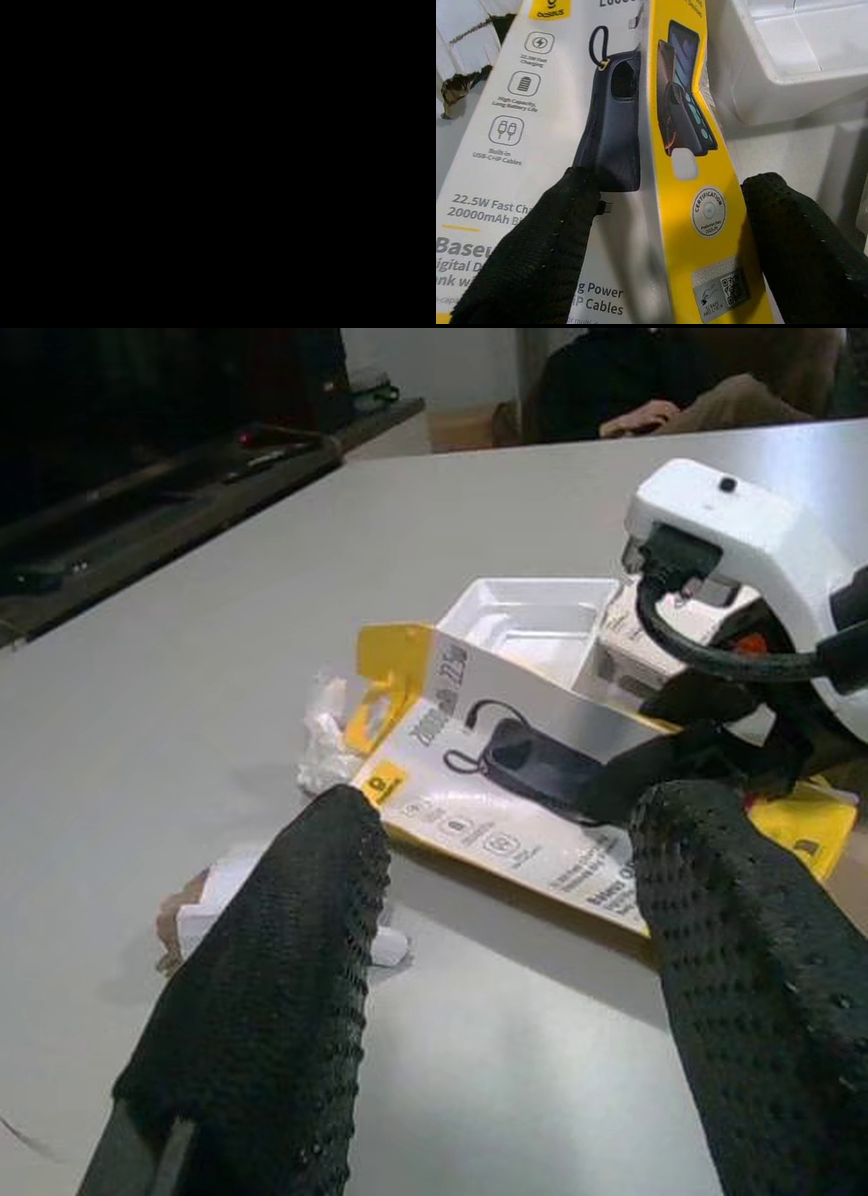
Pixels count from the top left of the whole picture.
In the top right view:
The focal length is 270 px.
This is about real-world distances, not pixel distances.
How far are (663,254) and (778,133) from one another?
0.369ft

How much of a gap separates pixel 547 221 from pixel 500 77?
0.291 ft

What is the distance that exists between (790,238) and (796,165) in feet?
0.296

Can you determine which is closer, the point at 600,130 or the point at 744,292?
the point at 744,292

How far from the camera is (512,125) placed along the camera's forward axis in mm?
119

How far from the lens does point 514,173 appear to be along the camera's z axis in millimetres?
111

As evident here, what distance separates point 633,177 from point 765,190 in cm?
4.7

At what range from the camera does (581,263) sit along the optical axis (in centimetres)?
8.3

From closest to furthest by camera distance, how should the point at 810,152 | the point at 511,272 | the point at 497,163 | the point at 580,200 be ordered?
the point at 511,272 → the point at 580,200 → the point at 497,163 → the point at 810,152

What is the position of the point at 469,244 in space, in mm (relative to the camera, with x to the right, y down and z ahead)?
(-65, 31, 98)

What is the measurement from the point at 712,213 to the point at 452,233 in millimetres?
91

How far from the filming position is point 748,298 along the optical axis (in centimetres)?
8.1

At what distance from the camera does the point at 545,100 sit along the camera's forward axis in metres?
0.125

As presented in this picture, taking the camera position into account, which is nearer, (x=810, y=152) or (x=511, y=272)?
(x=511, y=272)

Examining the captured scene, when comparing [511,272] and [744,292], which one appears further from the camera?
[744,292]

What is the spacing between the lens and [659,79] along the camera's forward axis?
0.092 meters

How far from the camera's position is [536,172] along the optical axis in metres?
0.113

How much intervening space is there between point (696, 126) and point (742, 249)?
0.042 metres

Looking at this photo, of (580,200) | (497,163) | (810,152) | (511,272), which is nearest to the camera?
(511,272)

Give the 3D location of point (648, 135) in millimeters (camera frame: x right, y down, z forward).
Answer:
(-1, -7, 85)

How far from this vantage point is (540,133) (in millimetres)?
119

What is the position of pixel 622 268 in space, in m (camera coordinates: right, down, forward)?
(-0.010, 0.040, 0.101)

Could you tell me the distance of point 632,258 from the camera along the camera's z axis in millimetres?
100
